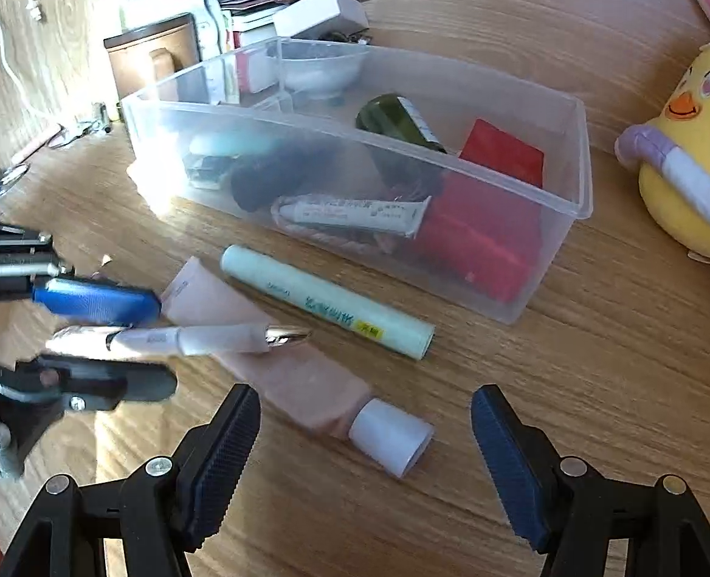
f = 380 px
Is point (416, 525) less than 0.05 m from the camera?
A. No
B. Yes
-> A.
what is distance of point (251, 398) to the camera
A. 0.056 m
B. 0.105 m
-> B.
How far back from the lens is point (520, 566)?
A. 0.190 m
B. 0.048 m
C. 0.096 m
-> C.
